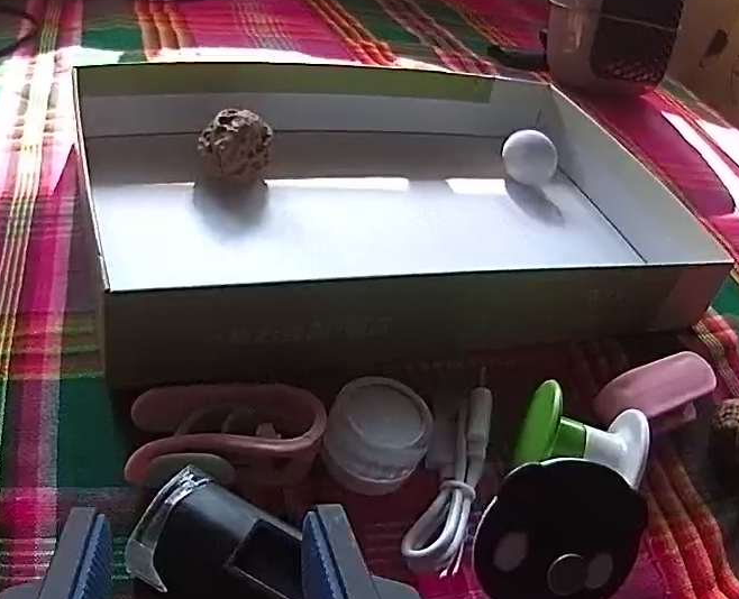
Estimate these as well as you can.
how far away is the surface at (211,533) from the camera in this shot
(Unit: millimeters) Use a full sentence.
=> From where the picture was taken, the surface at (211,533) is about 134 millimeters away.
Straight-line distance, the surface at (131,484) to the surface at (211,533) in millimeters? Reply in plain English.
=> Straight-line distance, the surface at (131,484) to the surface at (211,533): 31 millimeters.
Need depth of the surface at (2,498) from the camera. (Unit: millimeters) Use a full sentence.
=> In this image, the depth of the surface at (2,498) is roughly 147 millimeters.
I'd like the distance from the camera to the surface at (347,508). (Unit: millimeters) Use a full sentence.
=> From the viewpoint of this photo, the surface at (347,508) is 171 millimeters away.
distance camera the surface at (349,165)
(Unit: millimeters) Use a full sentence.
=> By my estimate, the surface at (349,165) is 299 millimeters from the camera.
